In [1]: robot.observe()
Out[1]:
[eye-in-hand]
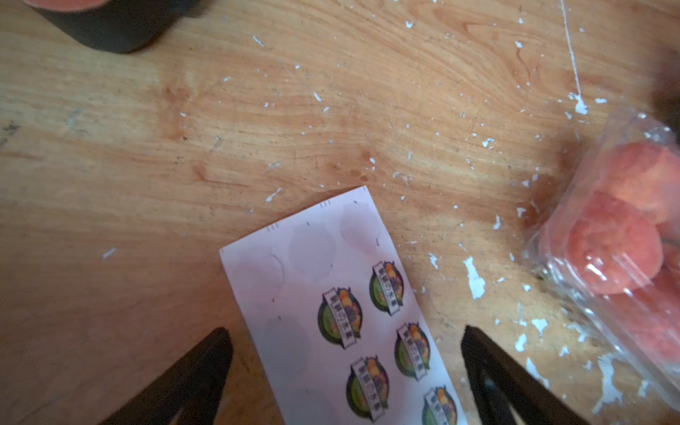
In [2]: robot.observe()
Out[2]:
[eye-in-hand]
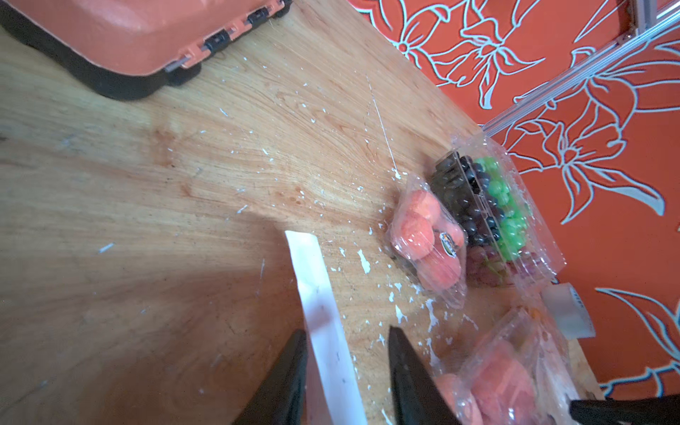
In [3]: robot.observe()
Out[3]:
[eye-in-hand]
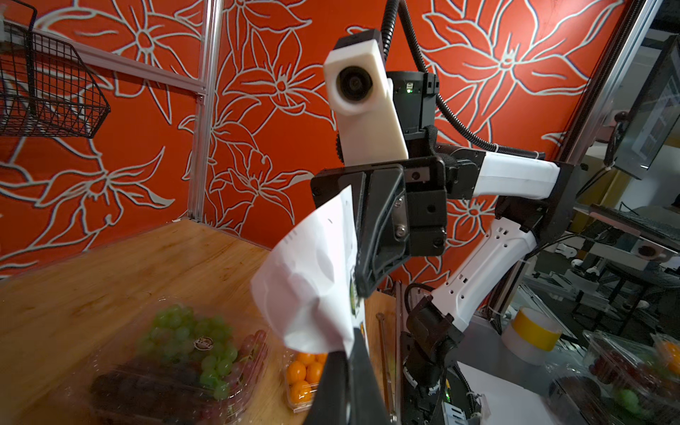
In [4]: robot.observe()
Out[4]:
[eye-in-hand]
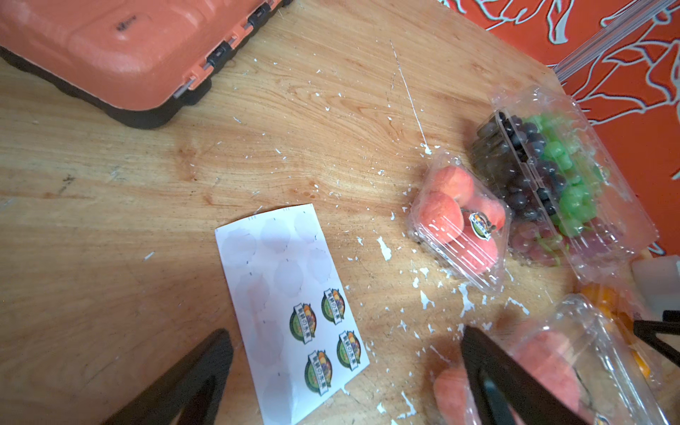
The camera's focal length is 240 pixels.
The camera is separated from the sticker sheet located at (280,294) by 0.160 metres.
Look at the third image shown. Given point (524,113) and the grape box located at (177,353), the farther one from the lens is point (524,113).
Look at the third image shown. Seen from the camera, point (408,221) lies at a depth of 0.185 metres.
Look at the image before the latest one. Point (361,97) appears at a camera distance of 0.154 metres.
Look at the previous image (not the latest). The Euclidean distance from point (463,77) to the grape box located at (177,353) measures 0.789 metres.
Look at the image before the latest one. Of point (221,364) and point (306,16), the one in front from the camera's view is point (221,364).
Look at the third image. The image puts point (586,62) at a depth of 0.565 metres.
